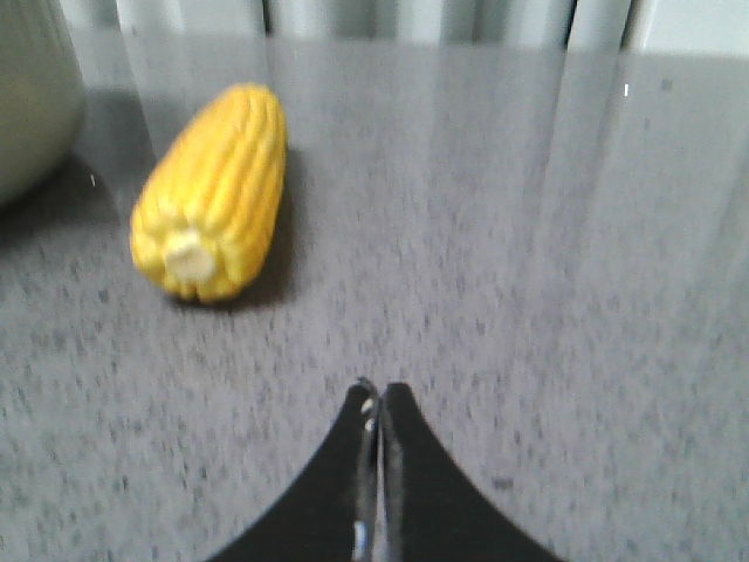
> Should the arm shift up or down, in the image from its camera, to be aimed at the corn at (x=217, y=187)?
[A] down
[B] up
B
